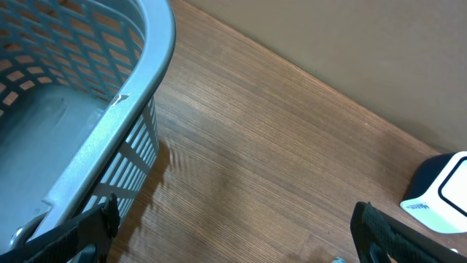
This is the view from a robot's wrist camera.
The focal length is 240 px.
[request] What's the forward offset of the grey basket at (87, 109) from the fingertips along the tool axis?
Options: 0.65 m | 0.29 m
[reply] 0.29 m
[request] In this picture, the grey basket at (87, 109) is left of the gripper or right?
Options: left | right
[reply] left
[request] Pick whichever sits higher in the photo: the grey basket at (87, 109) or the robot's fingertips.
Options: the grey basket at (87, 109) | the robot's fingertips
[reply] the grey basket at (87, 109)
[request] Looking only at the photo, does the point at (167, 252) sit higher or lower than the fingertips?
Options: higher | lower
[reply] lower
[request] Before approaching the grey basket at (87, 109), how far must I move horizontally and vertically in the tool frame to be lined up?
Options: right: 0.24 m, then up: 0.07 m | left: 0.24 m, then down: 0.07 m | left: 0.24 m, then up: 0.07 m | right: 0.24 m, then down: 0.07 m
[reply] left: 0.24 m, then down: 0.07 m
